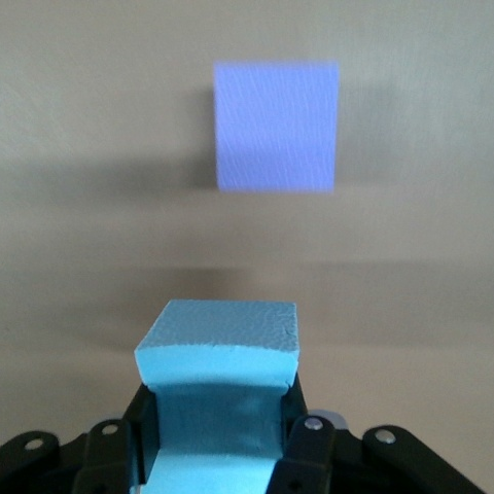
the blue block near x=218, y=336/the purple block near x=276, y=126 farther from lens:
The purple block
